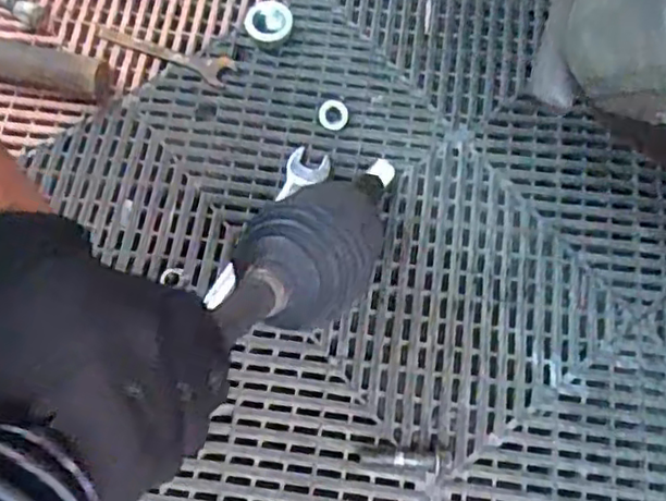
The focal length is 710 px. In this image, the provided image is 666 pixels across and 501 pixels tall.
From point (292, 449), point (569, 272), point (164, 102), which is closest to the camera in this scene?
point (292, 449)

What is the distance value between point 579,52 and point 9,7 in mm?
570

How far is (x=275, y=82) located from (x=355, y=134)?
0.272ft

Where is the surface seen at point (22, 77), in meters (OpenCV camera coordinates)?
(-0.257, -0.143, 0.585)

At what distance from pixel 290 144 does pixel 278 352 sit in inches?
6.83

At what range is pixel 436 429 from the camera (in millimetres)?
501

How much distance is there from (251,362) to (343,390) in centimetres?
6.9

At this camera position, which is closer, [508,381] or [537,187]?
[508,381]

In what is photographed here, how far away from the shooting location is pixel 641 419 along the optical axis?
0.50m

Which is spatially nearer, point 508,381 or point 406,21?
point 508,381

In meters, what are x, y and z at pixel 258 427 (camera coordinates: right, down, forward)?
(-0.052, 0.124, 0.496)

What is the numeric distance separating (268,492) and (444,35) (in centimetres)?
41.3

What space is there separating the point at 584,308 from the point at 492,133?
16.1cm

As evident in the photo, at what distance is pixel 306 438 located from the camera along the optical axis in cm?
49.2

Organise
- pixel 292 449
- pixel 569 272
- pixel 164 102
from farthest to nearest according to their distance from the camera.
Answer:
1. pixel 164 102
2. pixel 569 272
3. pixel 292 449

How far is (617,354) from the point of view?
0.52 meters

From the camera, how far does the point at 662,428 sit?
497 millimetres

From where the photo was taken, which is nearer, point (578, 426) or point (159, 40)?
point (578, 426)

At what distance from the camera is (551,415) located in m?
0.50

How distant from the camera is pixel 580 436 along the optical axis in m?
0.49

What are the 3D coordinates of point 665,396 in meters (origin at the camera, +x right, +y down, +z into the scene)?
(0.238, 0.105, 0.506)

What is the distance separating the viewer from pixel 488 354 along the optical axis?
0.52m

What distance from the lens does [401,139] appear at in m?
0.58
